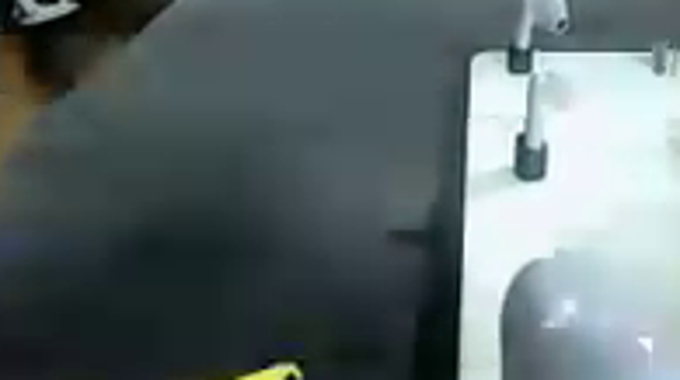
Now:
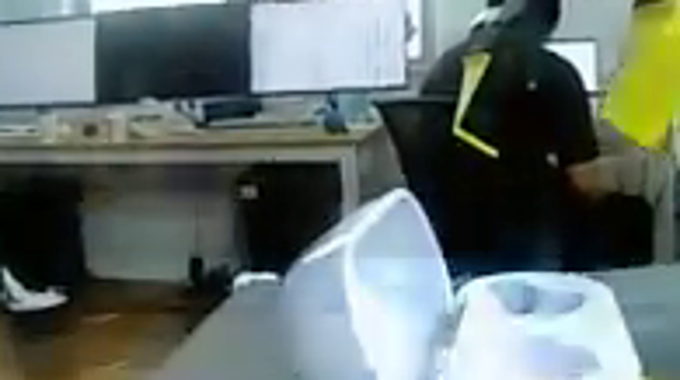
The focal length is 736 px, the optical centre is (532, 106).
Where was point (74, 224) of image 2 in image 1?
out of view
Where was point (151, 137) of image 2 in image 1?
out of view
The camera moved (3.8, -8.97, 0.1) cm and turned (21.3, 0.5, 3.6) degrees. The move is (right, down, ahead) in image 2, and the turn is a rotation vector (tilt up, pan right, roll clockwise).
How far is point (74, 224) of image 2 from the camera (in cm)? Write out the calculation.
In image 1: out of view, so can't triangulate
Depth ≈ 254.4 cm
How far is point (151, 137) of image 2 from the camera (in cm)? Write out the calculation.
In image 1: out of view, so can't triangulate
Depth ≈ 214.1 cm
